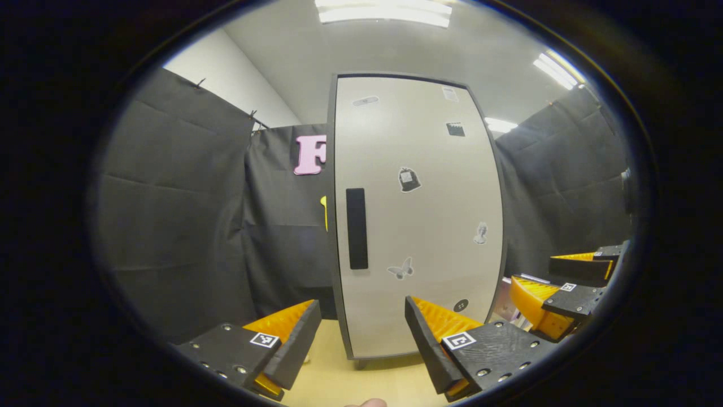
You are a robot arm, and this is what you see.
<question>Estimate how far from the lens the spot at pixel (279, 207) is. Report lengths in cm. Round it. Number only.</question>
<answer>101</answer>
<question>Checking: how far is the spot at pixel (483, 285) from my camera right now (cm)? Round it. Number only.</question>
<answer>33</answer>
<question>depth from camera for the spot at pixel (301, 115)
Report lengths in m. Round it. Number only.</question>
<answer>2.53</answer>
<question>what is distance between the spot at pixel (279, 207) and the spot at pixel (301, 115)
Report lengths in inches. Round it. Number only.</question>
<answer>93</answer>
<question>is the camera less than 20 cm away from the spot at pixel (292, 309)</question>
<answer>yep</answer>
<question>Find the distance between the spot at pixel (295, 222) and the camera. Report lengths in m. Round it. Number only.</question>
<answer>1.01</answer>
